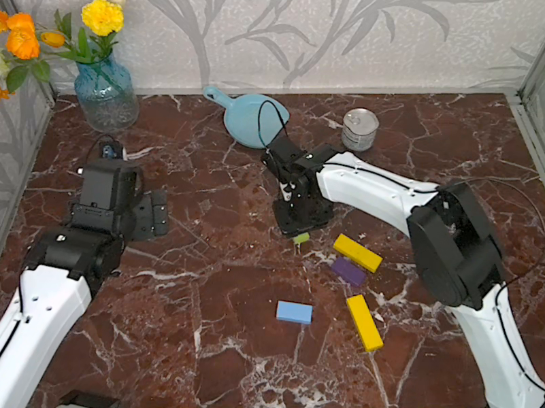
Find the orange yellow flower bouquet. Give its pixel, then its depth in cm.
(28, 51), 80.9 cm
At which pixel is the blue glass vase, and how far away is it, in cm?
(107, 94), 107.3 cm
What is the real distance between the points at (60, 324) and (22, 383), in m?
0.062
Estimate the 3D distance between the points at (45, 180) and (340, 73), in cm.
72.3
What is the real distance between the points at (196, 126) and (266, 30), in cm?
27.4
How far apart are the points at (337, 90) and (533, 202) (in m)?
0.504
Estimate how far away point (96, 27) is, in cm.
91.6
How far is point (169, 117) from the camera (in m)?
1.189
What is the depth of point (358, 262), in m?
0.941
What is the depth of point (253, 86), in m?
1.255
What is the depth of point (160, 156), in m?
1.114
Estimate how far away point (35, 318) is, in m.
0.480
